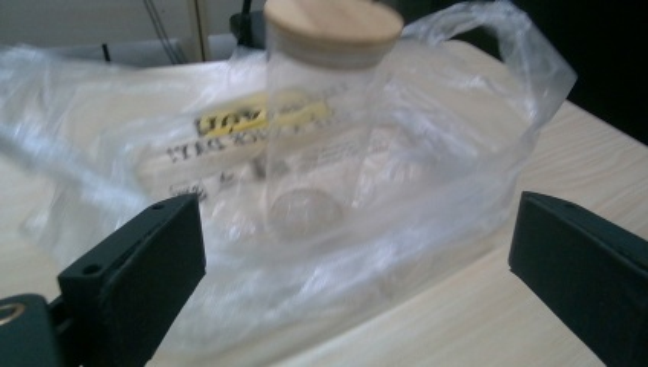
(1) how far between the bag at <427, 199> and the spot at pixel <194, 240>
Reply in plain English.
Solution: 0.241 meters
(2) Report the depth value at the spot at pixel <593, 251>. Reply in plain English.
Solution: Maybe 0.068 meters.
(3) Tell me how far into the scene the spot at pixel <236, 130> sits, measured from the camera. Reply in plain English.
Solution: 0.304 meters, roughly.
